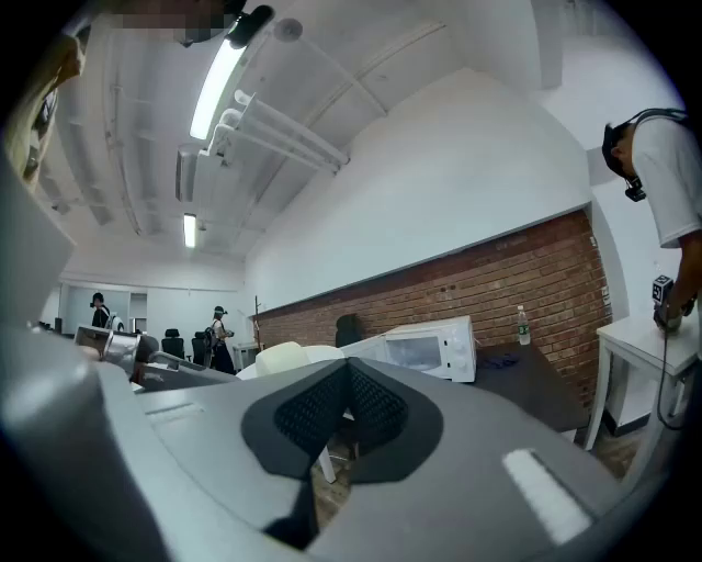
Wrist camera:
sensor-to-microwave at (422, 349) distance = 2.5 feet
sensor-to-spot at pixel (279, 321) distance = 9.7 feet
sensor-to-spot at pixel (260, 179) distance = 7.4 feet
sensor-to-spot at pixel (374, 257) distance = 4.7 feet
sensor-to-spot at pixel (427, 262) distance = 4.1 feet
sensor-to-spot at pixel (448, 216) distance = 3.4 feet
camera depth of the spot at pixel (318, 288) = 6.3 feet
measured depth of the spot at pixel (214, 268) = 12.9 feet
